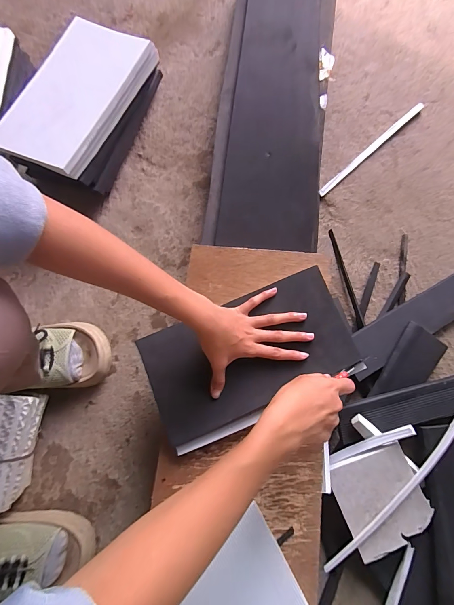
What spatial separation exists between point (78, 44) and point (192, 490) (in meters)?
0.697

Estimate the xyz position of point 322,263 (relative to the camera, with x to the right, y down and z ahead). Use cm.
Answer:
(15.3, -6.2, 46.9)

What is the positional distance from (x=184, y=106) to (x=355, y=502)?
76.4 cm

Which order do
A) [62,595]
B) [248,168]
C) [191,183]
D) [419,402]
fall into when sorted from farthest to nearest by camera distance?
[191,183] → [248,168] → [419,402] → [62,595]

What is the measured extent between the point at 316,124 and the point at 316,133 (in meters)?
0.020

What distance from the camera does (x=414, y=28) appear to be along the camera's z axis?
2.003 feet

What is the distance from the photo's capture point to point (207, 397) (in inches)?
16.73

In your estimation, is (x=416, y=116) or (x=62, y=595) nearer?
(x=62, y=595)

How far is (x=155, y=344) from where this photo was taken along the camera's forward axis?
45.2cm

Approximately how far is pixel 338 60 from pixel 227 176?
386 millimetres

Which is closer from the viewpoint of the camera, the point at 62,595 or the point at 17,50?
the point at 62,595

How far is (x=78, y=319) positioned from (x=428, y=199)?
2.220 feet

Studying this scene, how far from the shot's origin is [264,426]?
0.972 ft

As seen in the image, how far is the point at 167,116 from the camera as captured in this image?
631 millimetres

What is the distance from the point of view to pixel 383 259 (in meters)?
0.523

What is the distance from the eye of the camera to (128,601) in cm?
22.1

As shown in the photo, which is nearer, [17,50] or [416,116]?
[416,116]

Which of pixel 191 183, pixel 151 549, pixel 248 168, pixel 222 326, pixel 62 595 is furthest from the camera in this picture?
pixel 191 183

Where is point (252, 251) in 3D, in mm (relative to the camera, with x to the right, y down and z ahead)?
(43, -83, 488)

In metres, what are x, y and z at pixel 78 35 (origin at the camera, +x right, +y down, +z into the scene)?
(-0.253, -0.465, 0.538)

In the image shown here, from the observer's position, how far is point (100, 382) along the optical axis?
0.549m

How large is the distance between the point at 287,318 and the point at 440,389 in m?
0.259

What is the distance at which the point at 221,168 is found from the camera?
534mm
